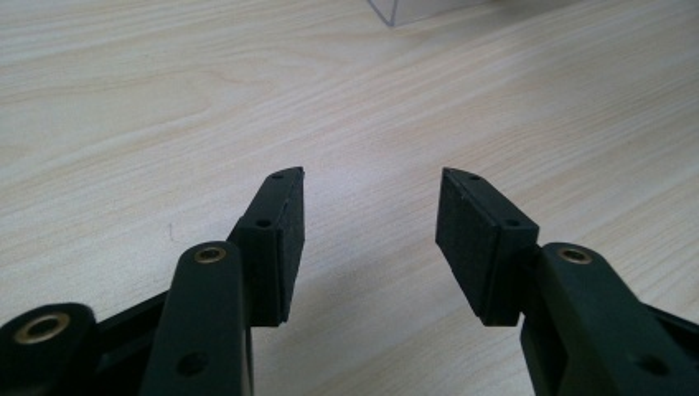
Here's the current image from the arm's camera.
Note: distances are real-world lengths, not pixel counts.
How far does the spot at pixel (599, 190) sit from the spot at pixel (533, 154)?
3.3 cm

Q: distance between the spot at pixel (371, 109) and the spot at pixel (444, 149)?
3.9 cm

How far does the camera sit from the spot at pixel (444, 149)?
16.5 cm

